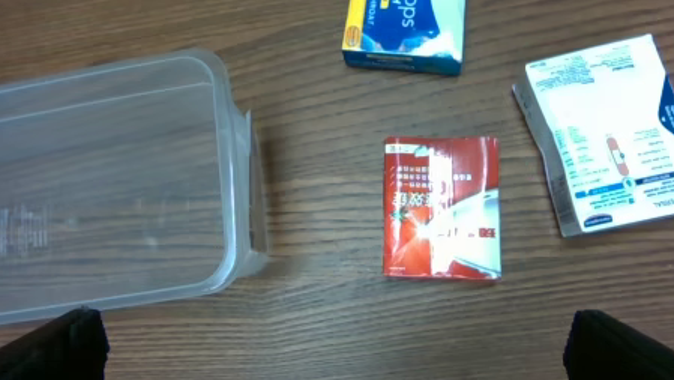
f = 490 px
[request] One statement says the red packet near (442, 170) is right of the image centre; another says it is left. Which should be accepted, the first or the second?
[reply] The first
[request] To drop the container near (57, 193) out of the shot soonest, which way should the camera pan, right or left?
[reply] Right
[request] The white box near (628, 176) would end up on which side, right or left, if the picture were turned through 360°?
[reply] Right
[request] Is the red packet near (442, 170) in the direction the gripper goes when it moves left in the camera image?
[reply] No
